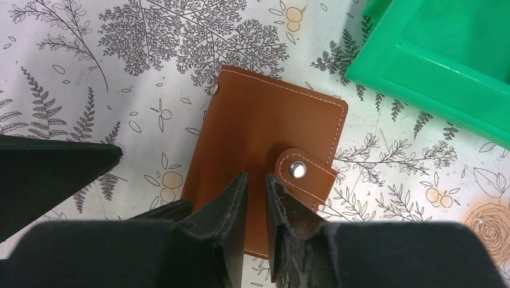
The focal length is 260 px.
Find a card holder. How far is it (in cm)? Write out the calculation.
Position in the image: (273, 125)
Opposite edges: (196, 145), (330, 188)
Apparent size = √((330 − 196)² + (188 − 145)²) = 141 px
Real size ≈ 8.3 cm
Depth = focal length × real size / apparent size = 260 × 8.3 / 141 = 15.3 cm
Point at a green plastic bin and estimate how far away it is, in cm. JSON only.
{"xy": [432, 60], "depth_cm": 12.5}
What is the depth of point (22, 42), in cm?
16.1
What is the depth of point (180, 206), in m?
0.13
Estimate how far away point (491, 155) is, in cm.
17.3
